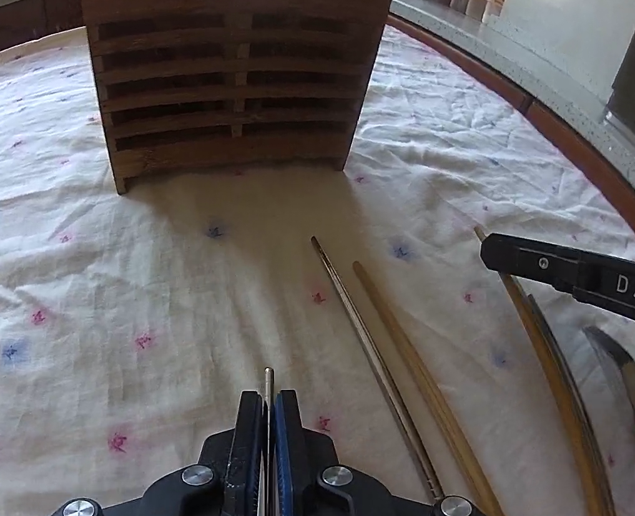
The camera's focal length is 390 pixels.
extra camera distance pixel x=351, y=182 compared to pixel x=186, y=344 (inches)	3.7
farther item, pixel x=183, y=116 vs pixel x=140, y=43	pixel x=183, y=116
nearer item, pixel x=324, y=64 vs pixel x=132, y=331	pixel x=132, y=331
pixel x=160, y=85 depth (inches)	6.3
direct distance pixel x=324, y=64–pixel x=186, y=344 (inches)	6.0
